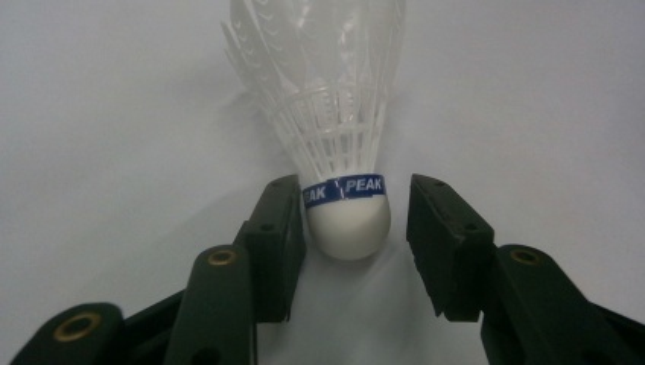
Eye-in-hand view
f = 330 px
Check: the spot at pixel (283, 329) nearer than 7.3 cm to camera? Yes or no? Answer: no
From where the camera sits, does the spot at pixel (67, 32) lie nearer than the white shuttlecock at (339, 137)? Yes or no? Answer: no
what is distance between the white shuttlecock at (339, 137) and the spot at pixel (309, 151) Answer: 0.8 cm
